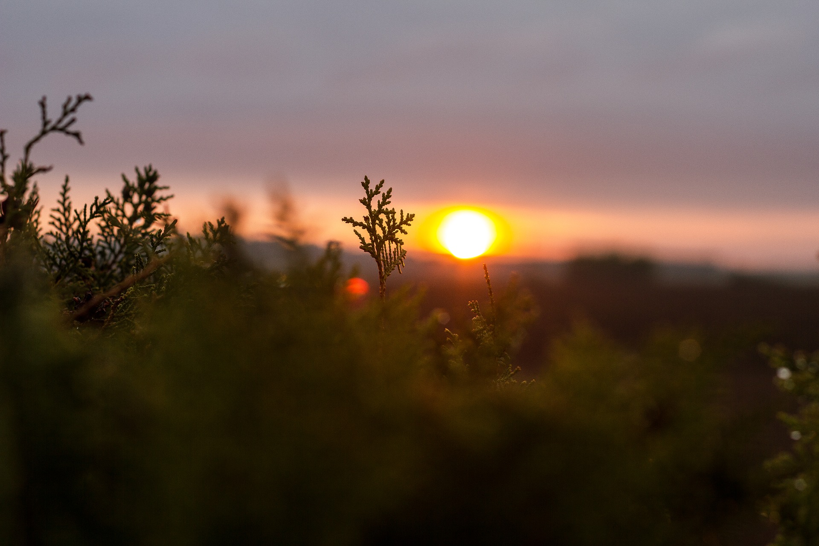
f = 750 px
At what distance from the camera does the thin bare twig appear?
18.7in
